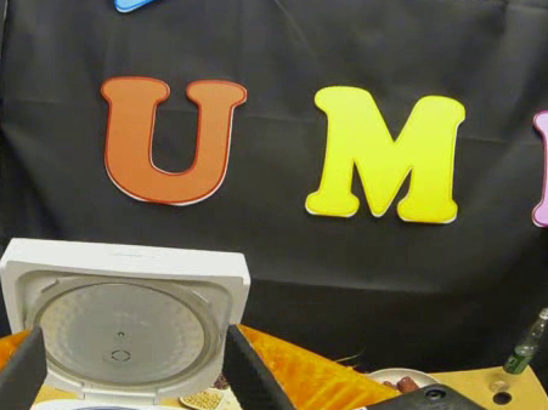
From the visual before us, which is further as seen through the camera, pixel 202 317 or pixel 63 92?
pixel 63 92

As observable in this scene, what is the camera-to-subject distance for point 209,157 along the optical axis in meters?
0.765

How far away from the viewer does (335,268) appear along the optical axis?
0.793m

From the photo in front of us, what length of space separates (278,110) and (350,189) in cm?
22.7

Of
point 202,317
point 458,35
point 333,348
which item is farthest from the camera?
point 333,348

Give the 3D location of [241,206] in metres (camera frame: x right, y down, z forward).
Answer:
(-0.065, 0.004, 0.780)

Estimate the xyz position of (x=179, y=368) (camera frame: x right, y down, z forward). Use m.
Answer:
(-0.089, 0.204, 0.381)

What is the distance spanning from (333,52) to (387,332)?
0.676 meters

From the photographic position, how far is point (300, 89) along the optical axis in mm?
739

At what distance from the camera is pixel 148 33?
713 mm

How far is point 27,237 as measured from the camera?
785mm

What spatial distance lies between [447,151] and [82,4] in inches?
34.64

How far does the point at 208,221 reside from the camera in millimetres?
785

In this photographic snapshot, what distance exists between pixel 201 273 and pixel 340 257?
1.708ft

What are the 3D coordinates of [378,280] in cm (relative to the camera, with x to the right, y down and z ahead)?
(22.9, 18.1, 79.2)

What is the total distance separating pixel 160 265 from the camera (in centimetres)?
30.8

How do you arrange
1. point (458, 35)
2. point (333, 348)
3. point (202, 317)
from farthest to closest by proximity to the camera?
point (333, 348), point (458, 35), point (202, 317)

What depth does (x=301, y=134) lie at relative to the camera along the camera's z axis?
0.755 metres

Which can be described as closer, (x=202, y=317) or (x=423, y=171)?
(x=202, y=317)

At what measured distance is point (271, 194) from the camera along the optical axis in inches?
30.55

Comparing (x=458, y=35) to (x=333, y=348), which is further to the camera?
(x=333, y=348)

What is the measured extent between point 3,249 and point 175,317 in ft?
2.262

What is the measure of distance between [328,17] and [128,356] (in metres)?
0.752
